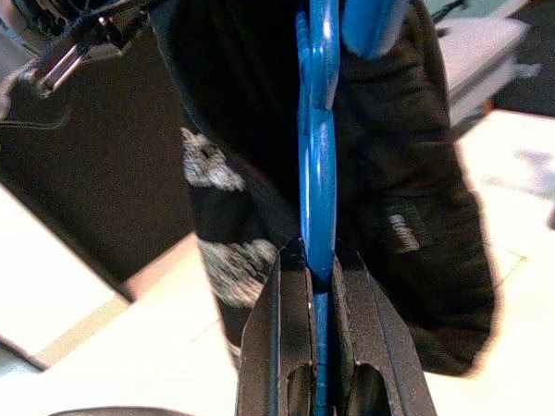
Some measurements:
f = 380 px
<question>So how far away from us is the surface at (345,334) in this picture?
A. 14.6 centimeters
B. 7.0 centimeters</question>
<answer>B.</answer>
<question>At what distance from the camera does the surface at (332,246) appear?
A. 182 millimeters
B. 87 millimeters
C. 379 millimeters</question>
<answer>B.</answer>
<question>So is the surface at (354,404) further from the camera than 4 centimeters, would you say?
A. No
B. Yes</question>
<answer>B.</answer>
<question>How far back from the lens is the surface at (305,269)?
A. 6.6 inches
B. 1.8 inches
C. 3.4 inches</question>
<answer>C.</answer>
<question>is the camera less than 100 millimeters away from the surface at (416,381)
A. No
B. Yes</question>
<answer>B.</answer>
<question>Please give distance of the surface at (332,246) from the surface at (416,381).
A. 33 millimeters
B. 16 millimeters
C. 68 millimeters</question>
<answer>A.</answer>
